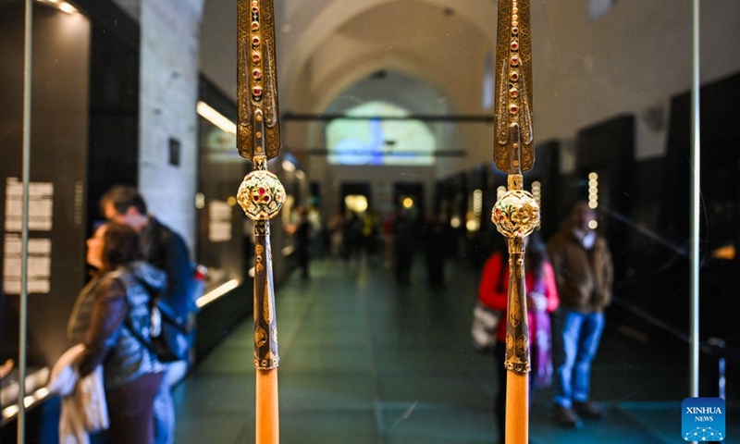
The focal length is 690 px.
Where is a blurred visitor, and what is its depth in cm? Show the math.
Position in the image: (579, 311)
Edge pixels: (573, 425), (583, 202)
Size in the image = √((583 − 573)² + (425 − 202)²) = 223 px
True size ≈ 152.1 cm
Depth = focal length × true size / size in the image = 690 × 152.1 / 223 = 470.6 cm
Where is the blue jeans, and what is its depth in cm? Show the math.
Position in the image: (577, 355)
Edge pixels: (568, 407), (584, 314)
Size in the image = √((584 − 568)² + (407 − 314)²) = 94 px
True size ≈ 65.3 cm
Depth = focal length × true size / size in the image = 690 × 65.3 / 94 = 479.3 cm
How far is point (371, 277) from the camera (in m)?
5.117
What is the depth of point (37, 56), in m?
3.819
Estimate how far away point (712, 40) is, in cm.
413.0
